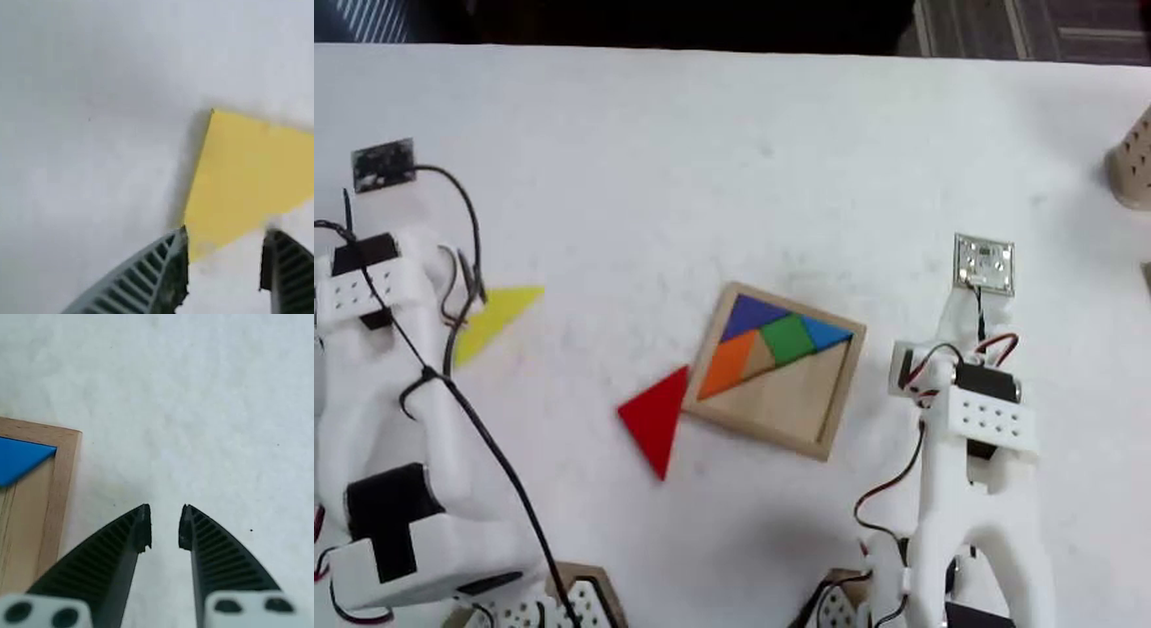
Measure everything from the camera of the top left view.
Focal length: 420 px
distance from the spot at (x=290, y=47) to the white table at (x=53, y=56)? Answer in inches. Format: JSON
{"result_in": 3.7}
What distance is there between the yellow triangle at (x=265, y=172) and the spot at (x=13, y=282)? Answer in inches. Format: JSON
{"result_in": 4.6}
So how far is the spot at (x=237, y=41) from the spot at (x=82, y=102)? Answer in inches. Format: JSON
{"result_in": 2.6}
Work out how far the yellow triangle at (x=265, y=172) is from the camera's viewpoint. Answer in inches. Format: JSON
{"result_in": 6.7}
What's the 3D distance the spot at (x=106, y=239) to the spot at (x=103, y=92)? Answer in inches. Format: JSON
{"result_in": 2.4}
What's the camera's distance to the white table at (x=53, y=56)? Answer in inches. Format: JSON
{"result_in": 7.0}
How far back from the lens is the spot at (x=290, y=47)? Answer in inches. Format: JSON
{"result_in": 6.4}
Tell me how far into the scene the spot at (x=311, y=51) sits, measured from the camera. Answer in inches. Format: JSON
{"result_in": 6.4}
